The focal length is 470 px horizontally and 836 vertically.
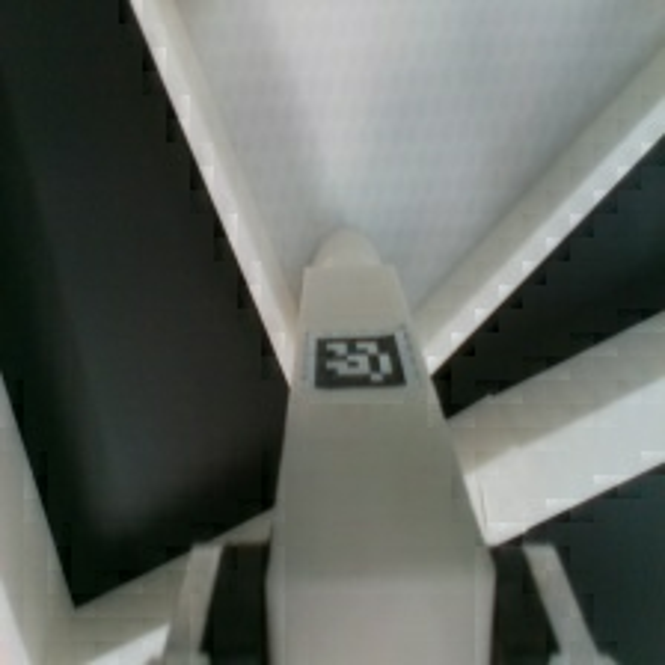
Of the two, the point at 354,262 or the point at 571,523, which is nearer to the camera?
the point at 354,262

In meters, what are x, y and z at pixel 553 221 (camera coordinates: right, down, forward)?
(0.077, -0.021, 0.168)

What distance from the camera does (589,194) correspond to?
167mm

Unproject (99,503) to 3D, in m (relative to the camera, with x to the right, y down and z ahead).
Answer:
(-0.109, 0.045, 0.216)

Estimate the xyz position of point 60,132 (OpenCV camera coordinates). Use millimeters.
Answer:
(-110, -44, 187)

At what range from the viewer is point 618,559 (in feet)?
0.74

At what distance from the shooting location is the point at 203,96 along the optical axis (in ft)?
0.57

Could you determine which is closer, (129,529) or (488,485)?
(488,485)

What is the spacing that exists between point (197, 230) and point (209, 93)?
32 mm

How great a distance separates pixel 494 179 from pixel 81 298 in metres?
0.17

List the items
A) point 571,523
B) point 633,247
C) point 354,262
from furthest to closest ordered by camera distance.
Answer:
point 571,523 > point 633,247 > point 354,262

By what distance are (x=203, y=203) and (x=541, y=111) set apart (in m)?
0.14

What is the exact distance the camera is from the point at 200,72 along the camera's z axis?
0.18 meters

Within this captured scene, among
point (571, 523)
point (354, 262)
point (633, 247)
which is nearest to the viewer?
point (354, 262)

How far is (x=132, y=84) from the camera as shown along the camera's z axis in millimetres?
185

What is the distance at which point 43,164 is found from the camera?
189 millimetres

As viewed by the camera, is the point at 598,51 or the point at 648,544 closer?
the point at 598,51

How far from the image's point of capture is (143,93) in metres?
0.18

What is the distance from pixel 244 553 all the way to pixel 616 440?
158 mm

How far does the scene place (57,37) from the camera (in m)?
0.18

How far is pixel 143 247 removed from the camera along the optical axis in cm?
19.6

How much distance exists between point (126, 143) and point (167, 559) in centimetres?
10.8

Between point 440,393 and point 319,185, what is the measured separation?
0.248 feet
